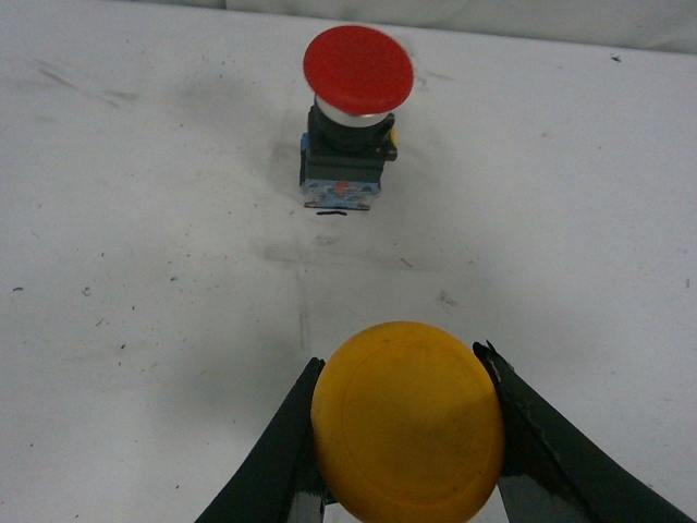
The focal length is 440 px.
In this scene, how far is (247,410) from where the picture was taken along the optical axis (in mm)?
172

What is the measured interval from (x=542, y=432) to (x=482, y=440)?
11 mm

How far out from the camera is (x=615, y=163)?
249 mm

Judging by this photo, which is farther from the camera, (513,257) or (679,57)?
(679,57)

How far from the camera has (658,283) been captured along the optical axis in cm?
22.2

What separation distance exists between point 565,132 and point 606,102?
0.042m

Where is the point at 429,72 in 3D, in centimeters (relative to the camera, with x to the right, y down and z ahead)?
(4.7, -11.4, 25.4)

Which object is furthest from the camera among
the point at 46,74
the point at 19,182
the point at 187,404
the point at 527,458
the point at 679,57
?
the point at 679,57

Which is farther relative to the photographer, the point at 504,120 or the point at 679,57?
the point at 679,57

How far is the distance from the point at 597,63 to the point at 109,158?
296 millimetres

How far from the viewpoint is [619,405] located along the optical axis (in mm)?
195

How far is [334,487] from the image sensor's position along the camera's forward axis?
75mm

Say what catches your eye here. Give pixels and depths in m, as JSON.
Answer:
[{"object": "yellow button", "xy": [406, 418], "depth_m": 0.078}, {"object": "red-capped button", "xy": [358, 67], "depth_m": 0.148}]

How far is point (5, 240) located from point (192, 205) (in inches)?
3.06

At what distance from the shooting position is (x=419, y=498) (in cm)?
7.3

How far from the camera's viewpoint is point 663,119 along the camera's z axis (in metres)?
0.268

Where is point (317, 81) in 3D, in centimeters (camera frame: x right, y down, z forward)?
(-1.1, -6.2, 14.4)

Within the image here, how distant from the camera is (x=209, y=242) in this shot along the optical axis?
0.196 metres
